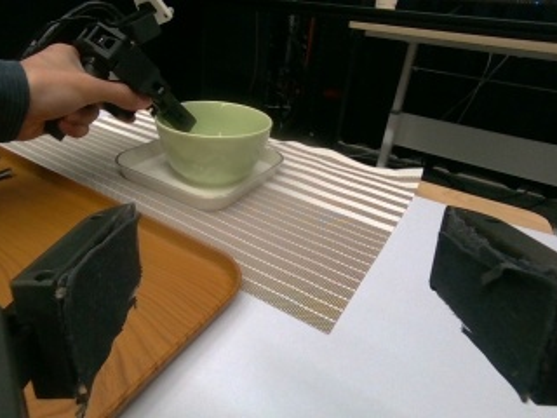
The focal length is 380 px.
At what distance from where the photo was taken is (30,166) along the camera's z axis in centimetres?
37.6

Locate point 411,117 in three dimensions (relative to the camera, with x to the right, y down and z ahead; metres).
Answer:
(0.560, -0.388, 1.651)

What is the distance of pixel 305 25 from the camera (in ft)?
6.267

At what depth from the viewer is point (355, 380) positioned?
0.219m

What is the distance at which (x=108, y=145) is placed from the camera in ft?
1.543

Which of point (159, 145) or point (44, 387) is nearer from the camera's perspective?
point (44, 387)

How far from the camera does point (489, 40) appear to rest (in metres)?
1.177

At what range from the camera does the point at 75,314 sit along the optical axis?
63 millimetres

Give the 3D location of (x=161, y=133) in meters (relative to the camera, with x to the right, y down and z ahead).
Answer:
(-0.115, -0.074, 0.361)

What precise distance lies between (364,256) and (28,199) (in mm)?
309

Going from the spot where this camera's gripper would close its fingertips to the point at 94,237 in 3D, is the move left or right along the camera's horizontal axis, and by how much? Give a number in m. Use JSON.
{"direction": "left", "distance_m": 0.037}

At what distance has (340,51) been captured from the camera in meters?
1.948

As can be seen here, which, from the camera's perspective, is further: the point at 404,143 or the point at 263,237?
the point at 404,143

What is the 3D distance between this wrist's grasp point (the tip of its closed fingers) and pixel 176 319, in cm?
15.3

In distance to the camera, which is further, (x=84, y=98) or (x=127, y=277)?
(x=84, y=98)

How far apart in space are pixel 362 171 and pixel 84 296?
1.444ft

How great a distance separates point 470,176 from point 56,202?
207.6cm

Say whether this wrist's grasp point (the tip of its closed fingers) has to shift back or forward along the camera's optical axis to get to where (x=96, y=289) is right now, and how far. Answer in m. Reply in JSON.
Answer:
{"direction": "back", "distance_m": 0.042}

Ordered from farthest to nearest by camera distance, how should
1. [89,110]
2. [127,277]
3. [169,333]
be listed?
[89,110], [169,333], [127,277]

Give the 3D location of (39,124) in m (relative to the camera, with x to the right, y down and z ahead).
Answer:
(-0.207, -0.073, 0.310)

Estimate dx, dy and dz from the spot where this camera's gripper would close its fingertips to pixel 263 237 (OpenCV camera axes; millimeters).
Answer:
(-13, 19, 217)

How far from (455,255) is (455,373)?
0.181 meters

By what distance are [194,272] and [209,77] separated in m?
1.676

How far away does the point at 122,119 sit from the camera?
0.379 metres

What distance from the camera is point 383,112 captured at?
81.22 inches

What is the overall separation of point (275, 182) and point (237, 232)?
0.371 feet

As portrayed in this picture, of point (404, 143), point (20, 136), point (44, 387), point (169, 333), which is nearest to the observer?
point (44, 387)
